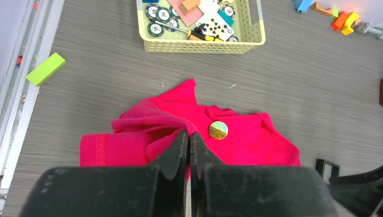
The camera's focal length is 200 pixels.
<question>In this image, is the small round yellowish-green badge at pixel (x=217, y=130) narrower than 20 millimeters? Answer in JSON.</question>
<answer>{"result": false}</answer>
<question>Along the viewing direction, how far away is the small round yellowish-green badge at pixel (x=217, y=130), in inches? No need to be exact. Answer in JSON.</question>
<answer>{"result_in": 18}</answer>
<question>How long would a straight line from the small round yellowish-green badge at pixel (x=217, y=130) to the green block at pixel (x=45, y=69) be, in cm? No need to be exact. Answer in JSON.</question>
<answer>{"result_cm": 38}</answer>
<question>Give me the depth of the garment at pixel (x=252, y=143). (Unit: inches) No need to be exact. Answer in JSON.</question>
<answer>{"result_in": 20}</answer>
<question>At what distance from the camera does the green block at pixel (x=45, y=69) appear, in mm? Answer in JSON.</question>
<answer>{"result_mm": 387}</answer>
